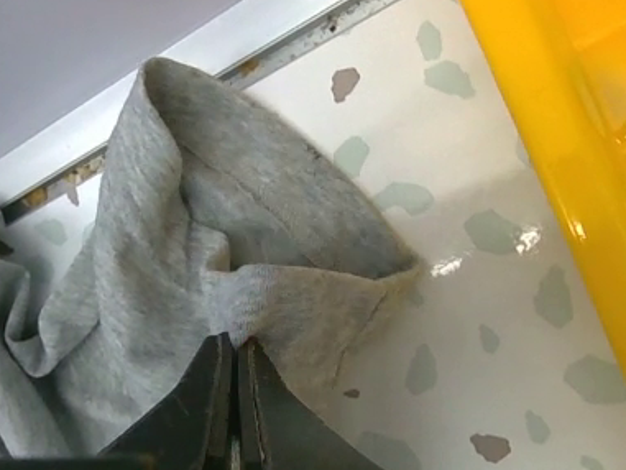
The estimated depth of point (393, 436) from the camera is 21 centimetres.
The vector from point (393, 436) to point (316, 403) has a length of 3 centimetres.
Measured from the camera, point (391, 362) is 21 centimetres away.
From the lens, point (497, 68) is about 14 centimetres away.
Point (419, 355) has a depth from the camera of 20 centimetres.
